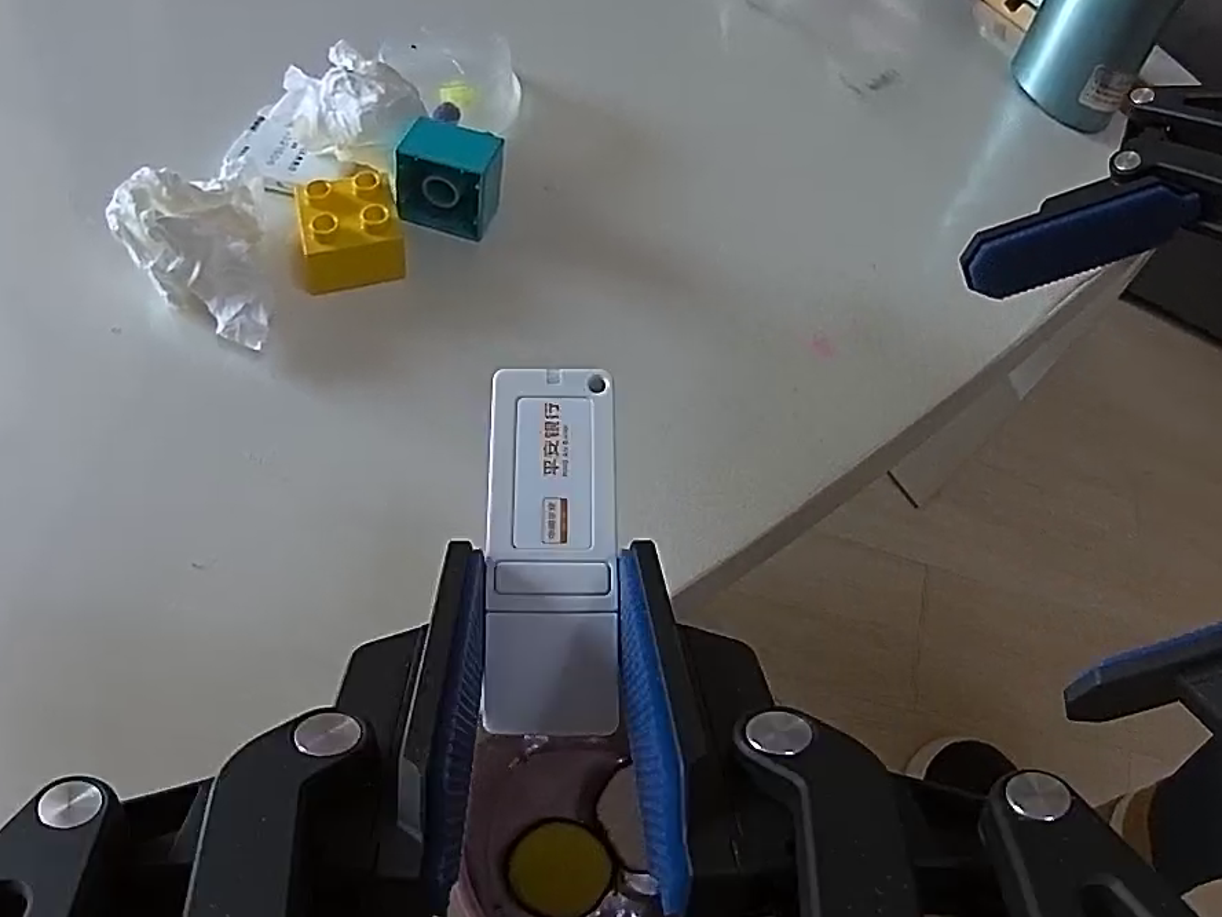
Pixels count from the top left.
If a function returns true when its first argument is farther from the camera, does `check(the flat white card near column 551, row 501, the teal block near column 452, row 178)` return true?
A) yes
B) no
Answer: B)
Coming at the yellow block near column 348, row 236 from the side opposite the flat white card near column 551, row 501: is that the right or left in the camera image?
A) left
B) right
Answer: A)
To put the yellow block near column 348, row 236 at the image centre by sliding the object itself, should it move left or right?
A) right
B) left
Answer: A)
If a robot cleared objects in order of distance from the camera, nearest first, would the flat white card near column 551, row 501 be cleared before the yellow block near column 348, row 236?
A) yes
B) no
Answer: A)
